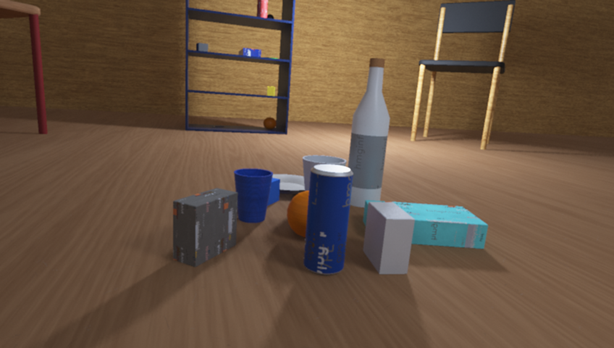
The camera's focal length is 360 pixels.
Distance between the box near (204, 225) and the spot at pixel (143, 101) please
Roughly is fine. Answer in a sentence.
The segment joining the box near (204, 225) and the spot at pixel (143, 101) has a length of 254 centimetres.
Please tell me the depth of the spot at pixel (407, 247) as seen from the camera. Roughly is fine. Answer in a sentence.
The distance from the camera to the spot at pixel (407, 247) is 47 centimetres.
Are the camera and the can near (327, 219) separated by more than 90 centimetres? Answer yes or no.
no
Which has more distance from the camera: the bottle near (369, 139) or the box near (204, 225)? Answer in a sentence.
As for the box near (204, 225) and the bottle near (369, 139), the farther away is the bottle.
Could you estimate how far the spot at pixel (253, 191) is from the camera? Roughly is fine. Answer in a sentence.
The distance between the lens and the spot at pixel (253, 191) is 60 centimetres.
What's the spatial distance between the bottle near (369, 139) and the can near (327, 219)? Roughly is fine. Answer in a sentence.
Going straight from the bottle near (369, 139) to the can near (327, 219) covers 33 centimetres.
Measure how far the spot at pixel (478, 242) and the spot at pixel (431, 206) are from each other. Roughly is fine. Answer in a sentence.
The estimated distance from the spot at pixel (431, 206) to the spot at pixel (478, 242) is 10 centimetres.
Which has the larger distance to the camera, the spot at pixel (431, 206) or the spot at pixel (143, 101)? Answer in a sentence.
Of the spot at pixel (431, 206) and the spot at pixel (143, 101), the one sitting further away is the spot at pixel (143, 101).
